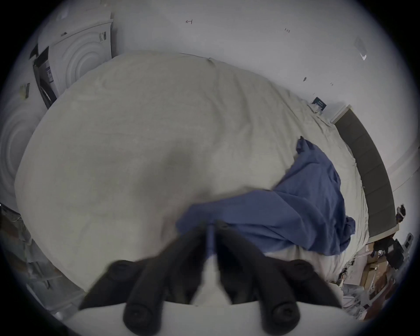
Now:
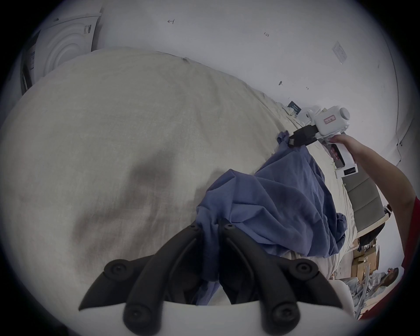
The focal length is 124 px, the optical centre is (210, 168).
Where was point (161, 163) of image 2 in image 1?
[212, 183]
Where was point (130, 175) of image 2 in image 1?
[193, 193]
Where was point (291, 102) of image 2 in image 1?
[316, 98]
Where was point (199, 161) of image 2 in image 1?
[237, 179]
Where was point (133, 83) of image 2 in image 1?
[173, 103]
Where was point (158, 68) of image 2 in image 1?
[189, 79]
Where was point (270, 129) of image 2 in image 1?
[293, 138]
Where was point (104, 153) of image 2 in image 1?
[170, 176]
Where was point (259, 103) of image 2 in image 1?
[284, 107]
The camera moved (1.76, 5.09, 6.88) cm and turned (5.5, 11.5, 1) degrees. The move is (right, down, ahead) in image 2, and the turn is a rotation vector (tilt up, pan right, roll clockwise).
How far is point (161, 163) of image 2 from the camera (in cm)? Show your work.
In image 1: (212, 183)
Lens distortion: small
Corrected for the turn = (212, 183) rotated by (-5.5, -11.5, -1) degrees = (187, 196)
Parallax in y = 196 - 163 = 33 px
Pixels from centre = 196 - 168 = 28 px
Depth = (focal length * move down - pixels from centre * move ahead) / parallax = (124 * 5.09 - 28 * 6.88) / 33 = (631.16 - 192.64) / 33 = 438.52 / 33 = 13.3 cm
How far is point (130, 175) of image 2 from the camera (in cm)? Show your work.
In image 1: (193, 193)
Lens distortion: too large to triangulate
Estimated depth ≈ 11.2 cm
